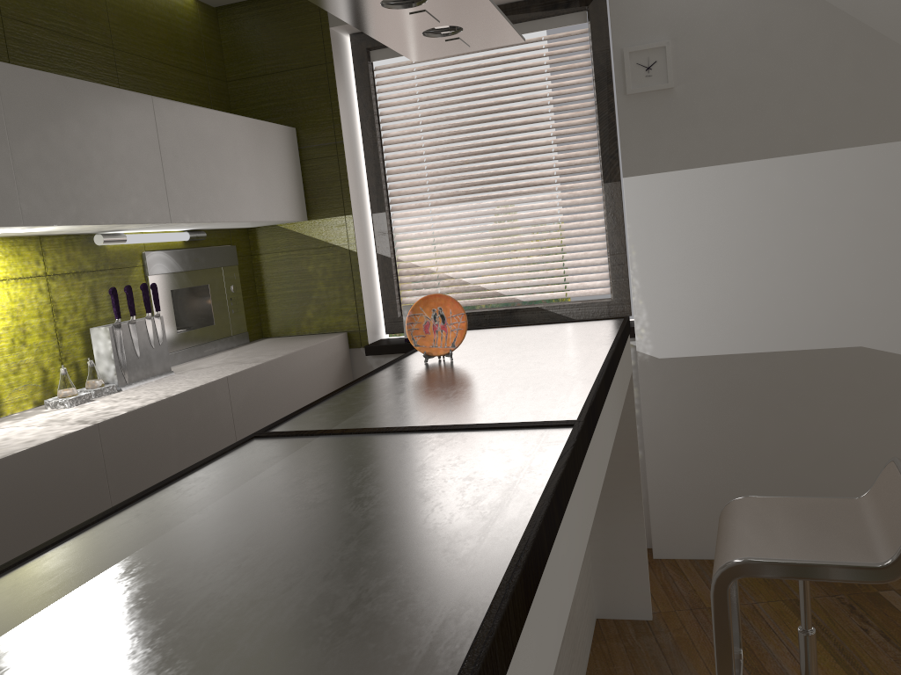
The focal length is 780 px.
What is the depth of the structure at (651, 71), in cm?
309.0
